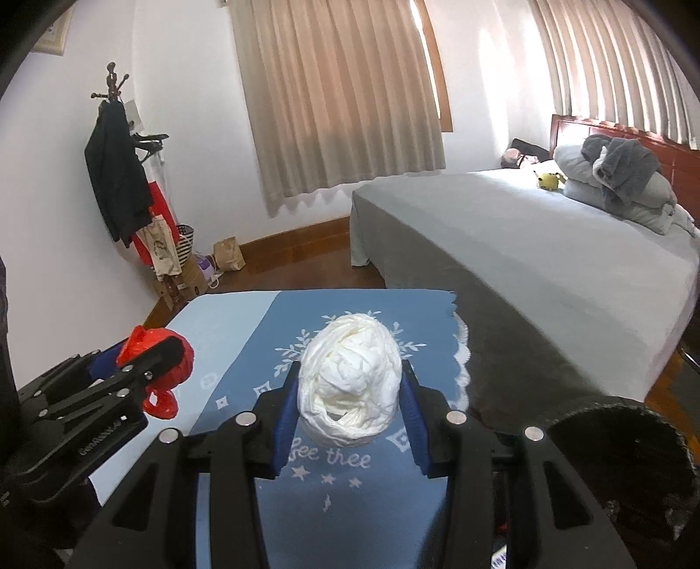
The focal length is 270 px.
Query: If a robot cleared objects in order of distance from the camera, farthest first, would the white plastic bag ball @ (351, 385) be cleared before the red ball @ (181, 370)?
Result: no
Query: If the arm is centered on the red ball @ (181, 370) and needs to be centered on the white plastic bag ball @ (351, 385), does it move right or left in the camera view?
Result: right
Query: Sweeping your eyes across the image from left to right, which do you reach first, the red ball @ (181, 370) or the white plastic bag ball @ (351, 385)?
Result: the red ball
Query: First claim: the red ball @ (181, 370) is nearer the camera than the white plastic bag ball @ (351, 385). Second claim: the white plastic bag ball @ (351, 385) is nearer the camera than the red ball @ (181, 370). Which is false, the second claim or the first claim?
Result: the first claim
